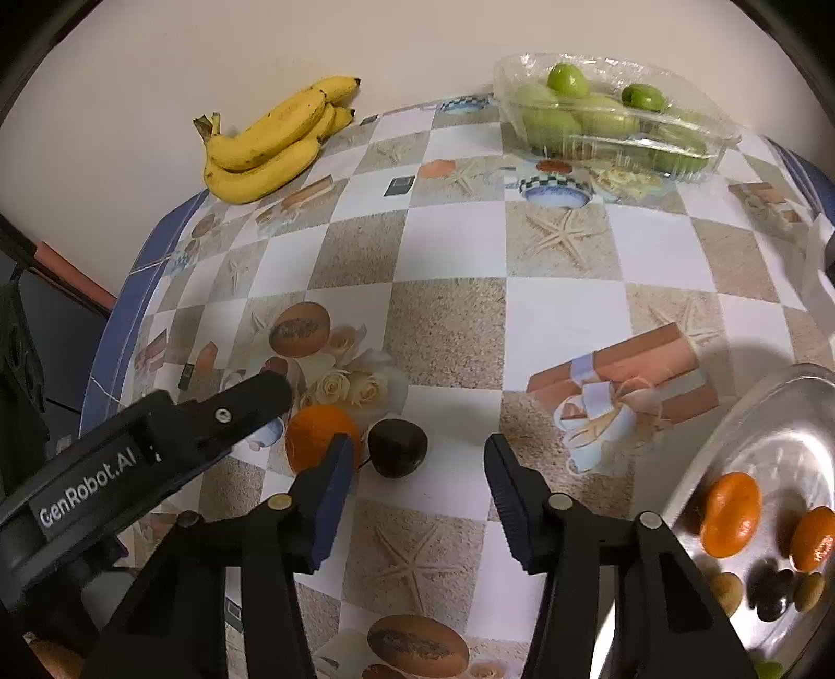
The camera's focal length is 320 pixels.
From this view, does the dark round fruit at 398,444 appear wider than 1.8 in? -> no
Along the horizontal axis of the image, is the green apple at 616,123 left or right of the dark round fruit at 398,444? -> right
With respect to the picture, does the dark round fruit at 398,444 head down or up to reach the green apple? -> up
